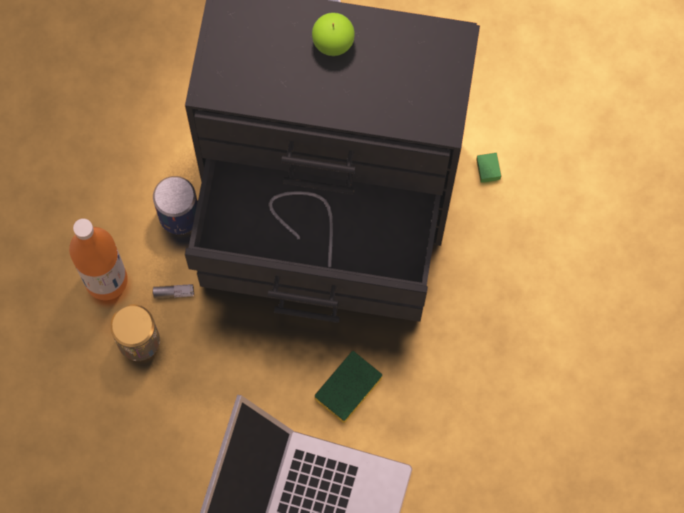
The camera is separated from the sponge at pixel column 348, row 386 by 3.00 m.
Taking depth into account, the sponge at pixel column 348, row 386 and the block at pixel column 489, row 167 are 0.47 m apart.
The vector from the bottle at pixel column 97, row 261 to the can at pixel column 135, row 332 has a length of 0.15 m.
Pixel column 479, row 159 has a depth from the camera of 3.13 m.
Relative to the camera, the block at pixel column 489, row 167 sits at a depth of 3.13 m.
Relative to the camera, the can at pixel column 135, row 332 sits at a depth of 2.94 m.
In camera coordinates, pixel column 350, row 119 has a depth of 2.64 m.
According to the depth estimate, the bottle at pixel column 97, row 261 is 2.88 m from the camera.
